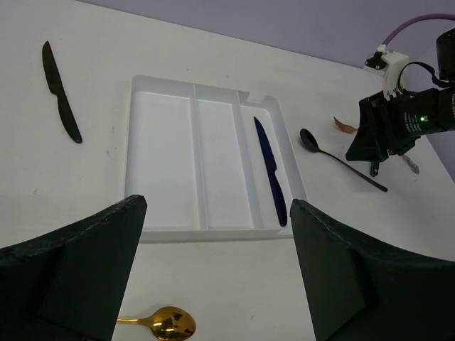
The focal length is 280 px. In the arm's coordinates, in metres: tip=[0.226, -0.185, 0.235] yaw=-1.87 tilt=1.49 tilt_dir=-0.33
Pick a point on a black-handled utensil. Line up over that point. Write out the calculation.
Black-handled utensil: at (52, 76)
Spot straight below the gripper: (154, 290)
Offset right in the image ≈ -0.202 m
Offset up in the image ≈ 0.294 m
Image right, in the arm's axes = (cos(yaw), sin(yaw)) = (cos(-1.87), sin(-1.87)) = (-0.295, -0.956)
Image up, in the arm's axes = (-sin(yaw), cos(yaw)) = (0.956, -0.295)
Move = offset right * image right + offset up * image up = -0.202 * (-0.295, -0.956) + 0.294 * (0.956, -0.295) = (0.341, 0.106) m
Goal = tip + move = (0.226, -0.185) + (0.341, 0.106) = (0.567, -0.079) m
Distance to move = sqrt(0.341^2 + 0.106^2) = 0.357 m
Lined up to begin with (within 0.02 m)? 0.357 >= 0.02, so no
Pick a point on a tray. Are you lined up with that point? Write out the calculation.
Tray: at (196, 166)
Spot straight below the gripper: (154, 290)
Offset right in the image ≈ 0.035 m
Offset up in the image ≈ 0.180 m
Image right, in the arm's axes = (cos(yaw), sin(yaw)) = (cos(-1.87), sin(-1.87)) = (-0.295, -0.956)
Image up, in the arm's axes = (-sin(yaw), cos(yaw)) = (0.956, -0.295)
Move = offset right * image right + offset up * image up = 0.035 * (-0.295, -0.956) + 0.180 * (0.956, -0.295) = (0.162, -0.087) m
Goal = tip + move = (0.226, -0.185) + (0.162, -0.087) = (0.388, -0.272) m
Distance to move = sqrt(0.162^2 + (-0.087)^2) = 0.184 m
Lined up (within 0.02 m)? 0.184 >= 0.02, so no
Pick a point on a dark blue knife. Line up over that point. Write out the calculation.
Dark blue knife: at (269, 159)
Spot straight below the gripper: (154, 290)
Offset right in the image ≈ 0.159 m
Offset up in the image ≈ 0.222 m
Image right, in the arm's axes = (cos(yaw), sin(yaw)) = (cos(-1.87), sin(-1.87)) = (-0.295, -0.956)
Image up, in the arm's axes = (-sin(yaw), cos(yaw)) = (0.956, -0.295)
Move = offset right * image right + offset up * image up = 0.159 * (-0.295, -0.956) + 0.222 * (0.956, -0.295) = (0.165, -0.217) m
Goal = tip + move = (0.226, -0.185) + (0.165, -0.217) = (0.391, -0.402) m
Distance to move = sqrt(0.165^2 + (-0.217)^2) = 0.273 m
Lined up to begin with (within 0.02 m)? 0.273 >= 0.02, so no
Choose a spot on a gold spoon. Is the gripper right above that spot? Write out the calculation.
Gold spoon: at (171, 323)
Spot straight below the gripper: (154, 290)
Offset right in the image ≈ 0.023 m
Offset up in the image ≈ -0.034 m
Image right, in the arm's axes = (cos(yaw), sin(yaw)) = (cos(-1.87), sin(-1.87)) = (-0.295, -0.956)
Image up, in the arm's axes = (-sin(yaw), cos(yaw)) = (0.956, -0.295)
Move = offset right * image right + offset up * image up = 0.023 * (-0.295, -0.956) + (-0.034) * (0.956, -0.295) = (-0.039, -0.012) m
Goal = tip + move = (0.226, -0.185) + (-0.039, -0.012) = (0.187, -0.197) m
Distance to move = sqrt((-0.039)^2 + (-0.012)^2) = 0.041 m
Lined up (within 0.02 m)? 0.041 >= 0.02, so no
